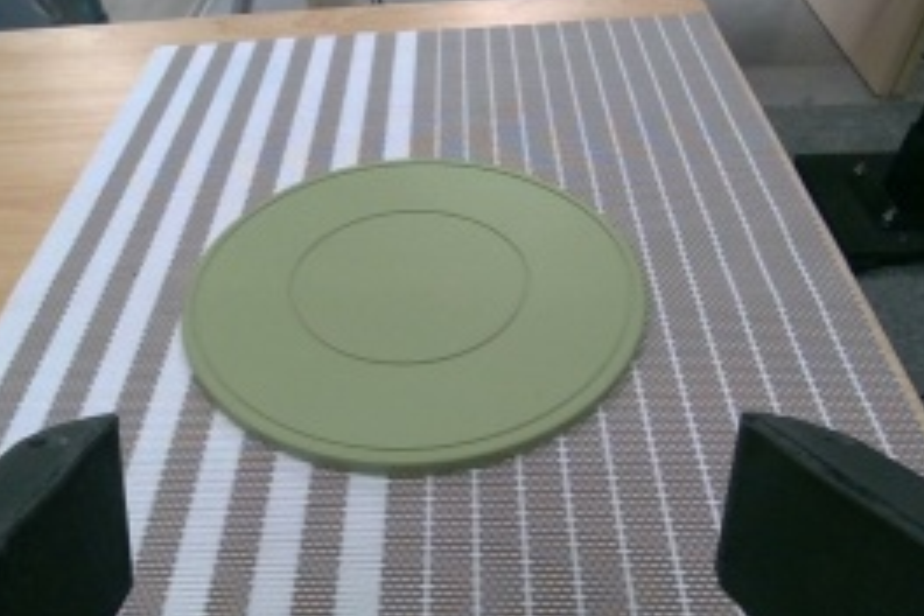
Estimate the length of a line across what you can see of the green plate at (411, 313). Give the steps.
Actual span: about 15.5 cm
Edges: (187, 316), (642, 316)
Span in pixels = 642 - 187 = 455 px
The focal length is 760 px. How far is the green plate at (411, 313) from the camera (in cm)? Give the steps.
Distance from the camera = focal length * actual span / span in pixels = 760 * 15.5 / 455 = 25.9 cm
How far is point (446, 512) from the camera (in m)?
0.212
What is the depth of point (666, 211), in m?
0.293
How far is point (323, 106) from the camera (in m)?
0.370
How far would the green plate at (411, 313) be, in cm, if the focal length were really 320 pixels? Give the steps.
Distance from the camera = focal length * actual span / span in pixels = 320 * 15.5 / 455 = 10.9 cm
